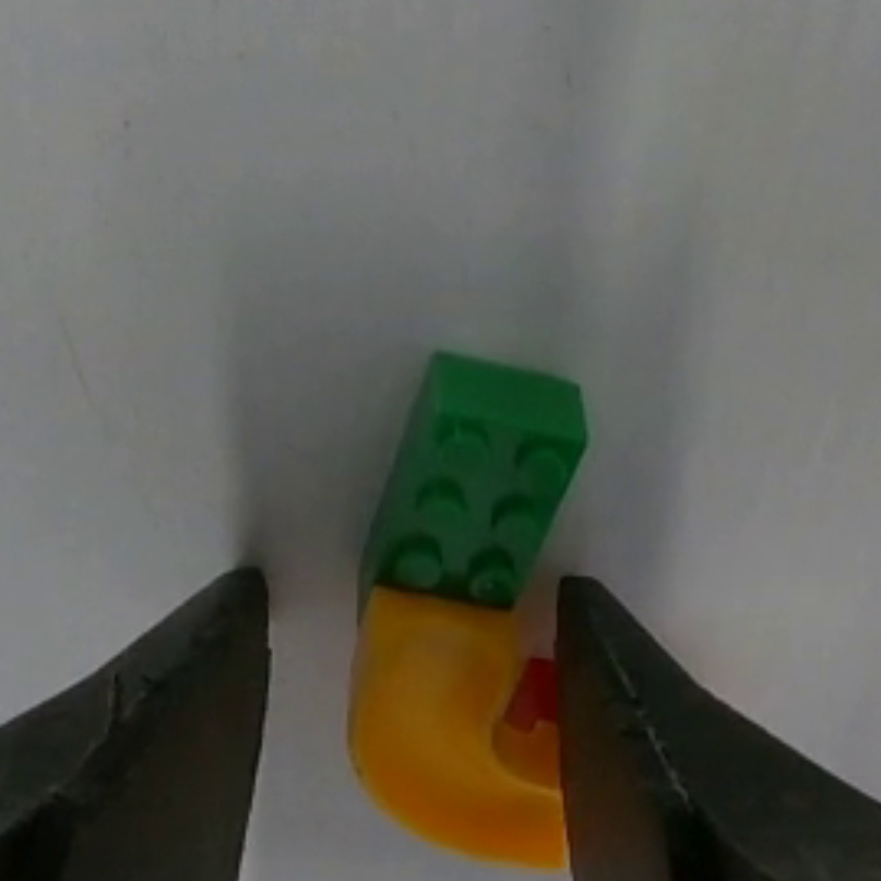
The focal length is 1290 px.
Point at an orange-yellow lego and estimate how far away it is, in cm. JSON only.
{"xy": [443, 761], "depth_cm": 14.4}
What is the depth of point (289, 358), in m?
0.13
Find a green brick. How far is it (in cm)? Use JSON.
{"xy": [496, 433], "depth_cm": 12.6}
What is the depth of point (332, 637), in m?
0.15
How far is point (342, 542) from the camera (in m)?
0.14
